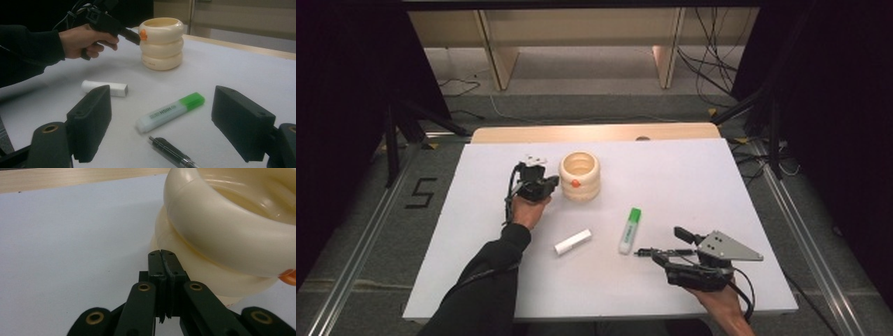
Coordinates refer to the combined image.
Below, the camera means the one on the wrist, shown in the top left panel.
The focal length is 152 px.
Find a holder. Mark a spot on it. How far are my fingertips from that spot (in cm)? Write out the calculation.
Where the fingertips would meet: pixel (159, 92), depth ~ 11.2 cm
Holder: pixel (160, 43), depth ~ 31.4 cm
Forward = object depth - fingertip depth = 31.4 - 11.2 = 20.2 cm
Right of the fingertips ~ 1.8 cm
Down from the fingertips ~ -9.0 cm
Total distance = sqrt(forward**2 + right**2 + down**2) = sqrt(20.2**2 + 1.8**2 + (-9.0)**2) = 22.2 cm
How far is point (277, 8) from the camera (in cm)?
125.2
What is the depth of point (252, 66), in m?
0.345
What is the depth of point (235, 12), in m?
1.437
